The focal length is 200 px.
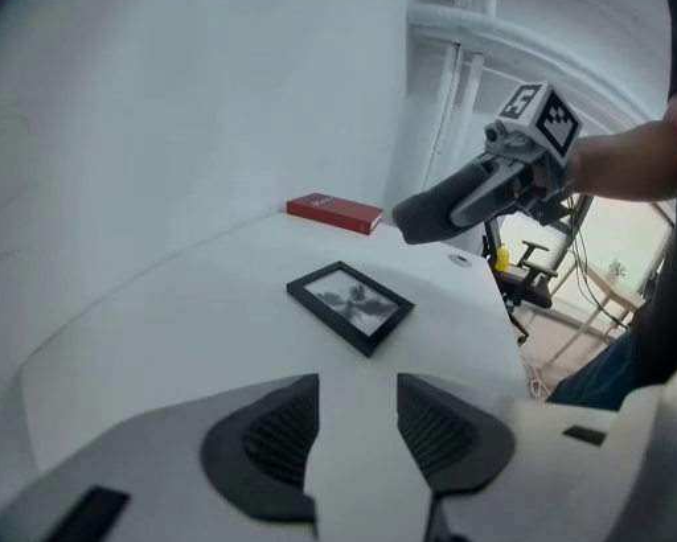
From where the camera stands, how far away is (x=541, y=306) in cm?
94.8

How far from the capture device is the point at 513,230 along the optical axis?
5.011ft

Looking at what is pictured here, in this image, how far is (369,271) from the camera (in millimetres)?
362

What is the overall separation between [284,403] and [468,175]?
26.4 centimetres

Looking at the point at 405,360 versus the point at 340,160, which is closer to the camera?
the point at 405,360

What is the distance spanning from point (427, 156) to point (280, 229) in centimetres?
146.3

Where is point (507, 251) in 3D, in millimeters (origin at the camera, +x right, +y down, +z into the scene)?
(1254, -158, 1191)

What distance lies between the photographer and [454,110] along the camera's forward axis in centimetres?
113.3

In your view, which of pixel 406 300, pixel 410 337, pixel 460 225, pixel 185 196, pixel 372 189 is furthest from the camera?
pixel 372 189

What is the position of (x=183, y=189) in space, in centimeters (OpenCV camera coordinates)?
(-28.6, -15.0, 30.8)

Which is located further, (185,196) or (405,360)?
(185,196)

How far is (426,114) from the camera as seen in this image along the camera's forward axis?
4.400 feet

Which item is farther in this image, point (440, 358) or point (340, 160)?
point (340, 160)

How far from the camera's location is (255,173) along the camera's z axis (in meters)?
0.451

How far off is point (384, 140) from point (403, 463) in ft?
5.119

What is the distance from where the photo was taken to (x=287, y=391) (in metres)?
0.076

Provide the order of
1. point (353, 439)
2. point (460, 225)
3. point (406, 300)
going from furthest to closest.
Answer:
point (406, 300), point (460, 225), point (353, 439)

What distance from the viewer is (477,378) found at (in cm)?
18.8

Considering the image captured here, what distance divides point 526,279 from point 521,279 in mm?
189

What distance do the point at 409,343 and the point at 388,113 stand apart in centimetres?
145.3

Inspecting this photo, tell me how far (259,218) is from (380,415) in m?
0.518

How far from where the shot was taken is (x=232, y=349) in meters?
0.199

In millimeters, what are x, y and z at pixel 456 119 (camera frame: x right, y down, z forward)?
(860, -1163, 1146)
